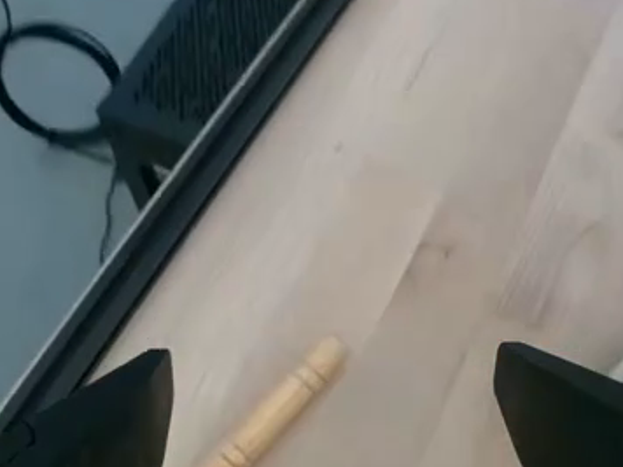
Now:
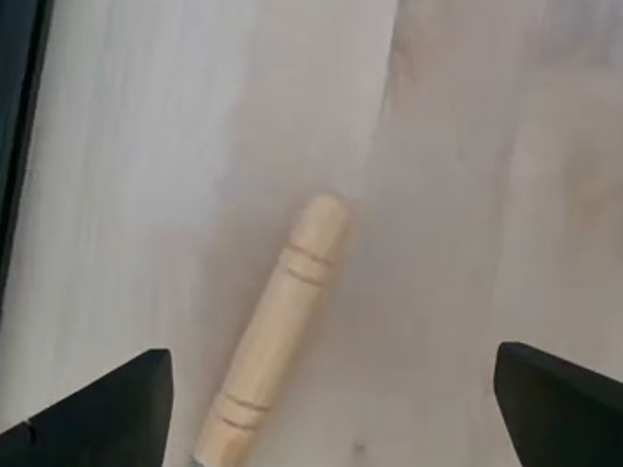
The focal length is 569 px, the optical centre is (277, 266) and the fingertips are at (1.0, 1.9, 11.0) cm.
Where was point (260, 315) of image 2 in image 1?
[270, 396]
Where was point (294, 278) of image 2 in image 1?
[299, 381]
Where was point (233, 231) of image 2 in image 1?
[271, 346]
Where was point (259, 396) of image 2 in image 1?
[250, 447]
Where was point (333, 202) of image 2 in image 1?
[337, 342]
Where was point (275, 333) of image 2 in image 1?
[275, 409]
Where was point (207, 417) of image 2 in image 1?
[210, 451]
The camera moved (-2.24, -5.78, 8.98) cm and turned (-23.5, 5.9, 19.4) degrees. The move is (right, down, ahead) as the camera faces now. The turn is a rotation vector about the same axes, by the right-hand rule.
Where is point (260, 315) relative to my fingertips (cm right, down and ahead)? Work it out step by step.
Same point in image 1: (270, 396)
Lens distortion: small
With the camera's turn undone = (270, 396) rotated by (23.5, -5.9, -19.4) degrees = (216, 169)
Parallax in y = 169 − 315 = -146 px
Pixels from centre = 169 − 266 = -97 px
Depth = (focal length × move down − pixels from centre × move ahead) ÷ parallax = (569 × (-5.78) − (-97) × 8.98) ÷ (-146) = (-3288.82 − (-871.06)) ÷ (-146) = -2417.76 ÷ (-146) = 16.6 cm
Right of the camera = (x − centre x) × depth ÷ focal length = (260 − 277) × 16.6 ÷ 569 = -0.5 cm
Down from the camera = (y − centre y) × depth ÷ focal length = (315 − 266) × 16.6 ÷ 569 = 1.4 cm
Offset = (right, down, depth) − fingertips = (-0.5, 1.4, 16.6) − (1.0, 1.9, 11.0) = (-1.5, -0.5, 5.6) cm
Would the fingertips close on that exact spot? no
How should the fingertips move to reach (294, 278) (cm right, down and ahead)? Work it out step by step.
Same point in image 1: (299, 381)
Lens distortion: small
With the camera's turn undone = (299, 381) rotated by (23.5, -5.9, -19.4) degrees = (238, 145)
Parallax in y = 145 − 278 = -133 px
Pixels from centre = 145 − 266 = -121 px
Depth = (focal length × move down − pixels from centre × move ahead) ÷ parallax = (569 × (-5.78) − (-121) × 8.98) ÷ (-133) = (-3288.82 − (-1086.58)) ÷ (-133) = -2202.24 ÷ (-133) = 16.6 cm
Right of the camera = (x − centre x) × depth ÷ focal length = (294 − 277) × 16.6 ÷ 569 = 0.5 cm
Down from the camera = (y − centre y) × depth ÷ focal length = (278 − 266) × 16.6 ÷ 569 = 0.4 cm
Offset = (right, down, depth) − fingertips = (0.5, 0.4, 16.6) − (1.0, 1.9, 11.0) = (-0.5, -1.5, 5.6) cm
Would the fingertips close on that exact spot? no
